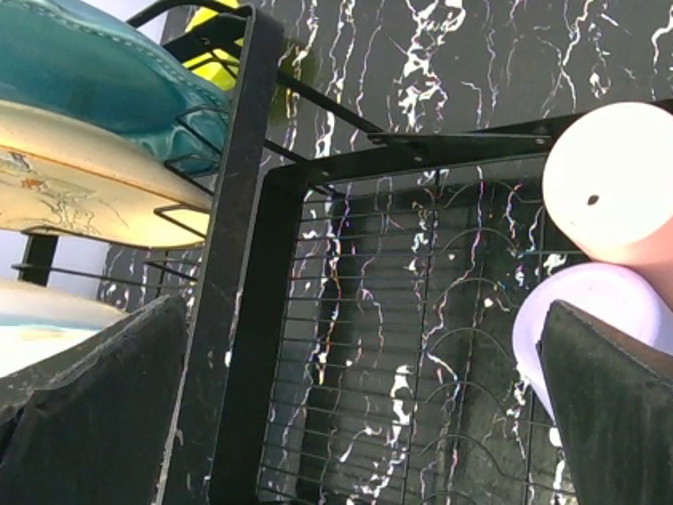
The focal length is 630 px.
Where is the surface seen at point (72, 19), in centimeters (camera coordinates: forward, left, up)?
(22.2, 9.3, 8.2)

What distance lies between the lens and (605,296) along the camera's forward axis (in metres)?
0.245

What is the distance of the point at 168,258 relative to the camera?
2.466 feet

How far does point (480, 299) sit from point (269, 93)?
242 millimetres

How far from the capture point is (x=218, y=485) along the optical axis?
0.507 meters

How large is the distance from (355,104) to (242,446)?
0.321 m

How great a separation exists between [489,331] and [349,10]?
0.370m

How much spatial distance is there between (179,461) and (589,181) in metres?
0.193

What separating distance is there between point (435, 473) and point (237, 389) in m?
0.170

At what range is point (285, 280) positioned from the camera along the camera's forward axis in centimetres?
56.2

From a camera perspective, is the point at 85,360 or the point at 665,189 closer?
the point at 85,360

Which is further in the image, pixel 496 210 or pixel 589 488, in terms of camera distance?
pixel 496 210

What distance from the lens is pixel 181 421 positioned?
24.1 centimetres

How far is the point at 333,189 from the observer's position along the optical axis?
1.888 feet

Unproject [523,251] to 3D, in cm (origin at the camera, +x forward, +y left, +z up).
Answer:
(43.1, -13.0, 0.1)

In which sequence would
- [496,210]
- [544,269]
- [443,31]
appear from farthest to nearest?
[443,31]
[496,210]
[544,269]

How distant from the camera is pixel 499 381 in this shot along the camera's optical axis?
0.424 m

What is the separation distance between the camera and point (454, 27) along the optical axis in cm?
52.4

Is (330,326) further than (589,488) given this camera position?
Yes

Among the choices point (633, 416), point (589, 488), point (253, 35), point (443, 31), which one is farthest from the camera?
point (443, 31)

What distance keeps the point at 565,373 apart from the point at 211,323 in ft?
0.512

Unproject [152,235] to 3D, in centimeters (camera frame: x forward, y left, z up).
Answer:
(37.2, 10.8, 1.0)

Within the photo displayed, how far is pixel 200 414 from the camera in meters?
0.247
